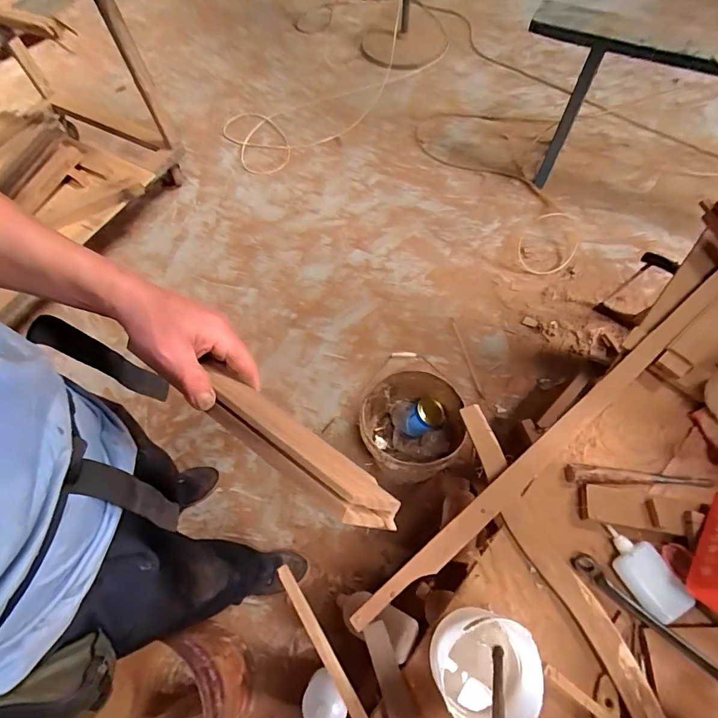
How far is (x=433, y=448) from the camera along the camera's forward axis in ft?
3.925

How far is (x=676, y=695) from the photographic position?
437 millimetres

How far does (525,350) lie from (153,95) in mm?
1429

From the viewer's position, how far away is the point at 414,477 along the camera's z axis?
1205mm

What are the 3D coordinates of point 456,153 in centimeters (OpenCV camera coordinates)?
(40.5, -85.6, 180.9)

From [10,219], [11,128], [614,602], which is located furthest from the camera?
[11,128]

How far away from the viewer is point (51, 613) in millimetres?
376

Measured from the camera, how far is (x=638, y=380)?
59.9 centimetres

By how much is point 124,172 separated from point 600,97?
2014mm

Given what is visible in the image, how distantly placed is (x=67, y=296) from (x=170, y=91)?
205.9 cm

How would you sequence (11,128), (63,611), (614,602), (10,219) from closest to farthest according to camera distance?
(10,219) → (63,611) → (614,602) → (11,128)

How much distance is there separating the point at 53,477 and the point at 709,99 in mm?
2625

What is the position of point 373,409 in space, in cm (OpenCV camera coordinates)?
(4.1, 14.0, 119.7)

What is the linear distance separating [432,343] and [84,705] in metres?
1.172

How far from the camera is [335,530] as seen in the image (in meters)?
1.178

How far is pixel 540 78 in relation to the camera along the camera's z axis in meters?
2.009

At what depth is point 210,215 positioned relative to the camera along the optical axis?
162.3 centimetres

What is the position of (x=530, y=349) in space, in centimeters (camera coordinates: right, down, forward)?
(54.9, -3.0, 139.2)

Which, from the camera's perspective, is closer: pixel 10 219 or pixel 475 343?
pixel 10 219

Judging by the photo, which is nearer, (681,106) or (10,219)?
(10,219)

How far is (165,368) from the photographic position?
1.177 feet

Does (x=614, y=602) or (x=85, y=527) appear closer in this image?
(x=85, y=527)

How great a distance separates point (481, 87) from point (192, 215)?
145.4 centimetres
